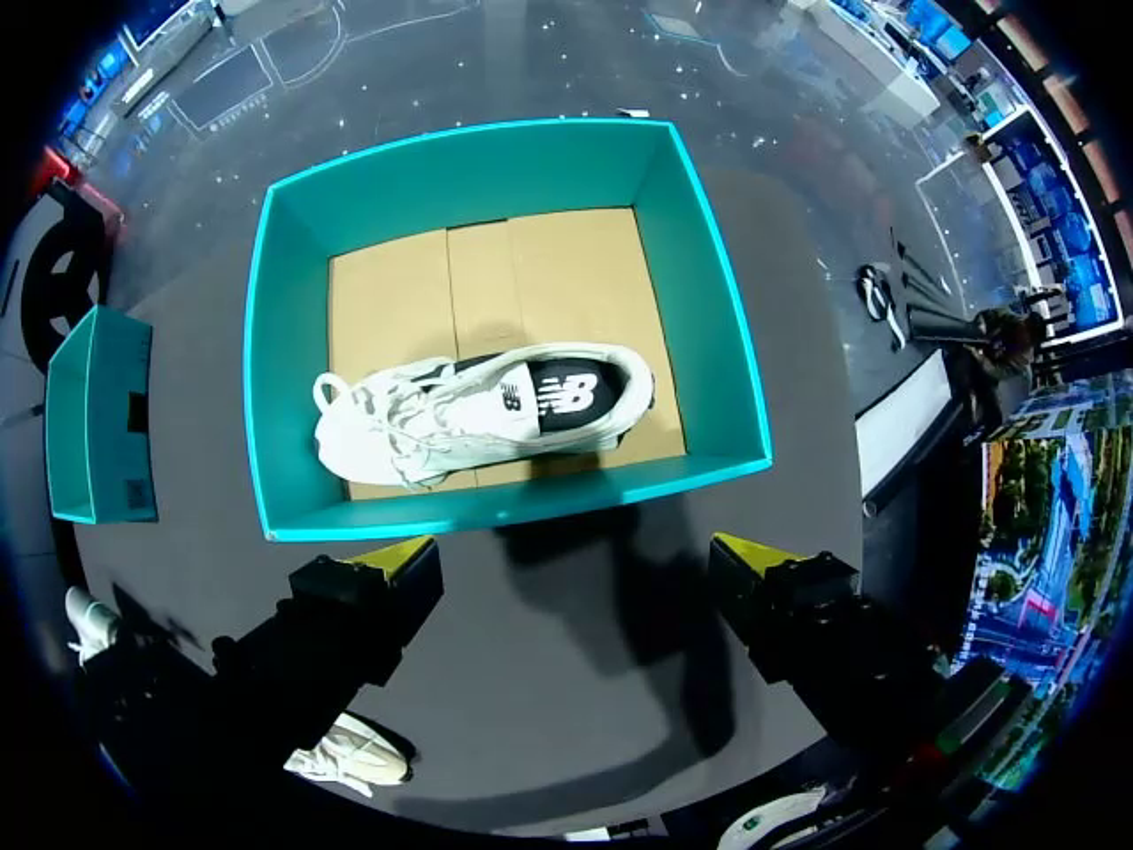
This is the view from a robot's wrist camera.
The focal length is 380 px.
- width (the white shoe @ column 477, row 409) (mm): 76
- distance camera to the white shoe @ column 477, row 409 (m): 0.261
